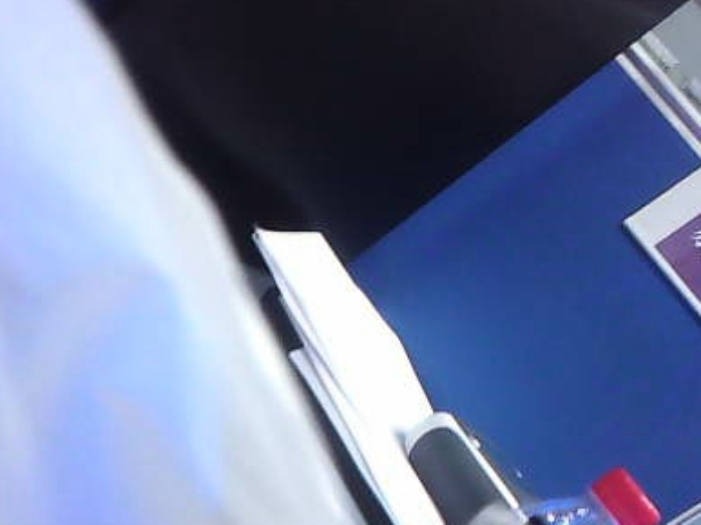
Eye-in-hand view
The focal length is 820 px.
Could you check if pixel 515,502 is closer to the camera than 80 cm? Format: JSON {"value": true}
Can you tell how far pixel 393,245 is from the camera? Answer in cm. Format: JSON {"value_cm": 71.0}
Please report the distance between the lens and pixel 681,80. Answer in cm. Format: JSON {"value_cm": 72.7}
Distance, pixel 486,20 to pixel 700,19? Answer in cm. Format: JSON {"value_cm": 30.2}
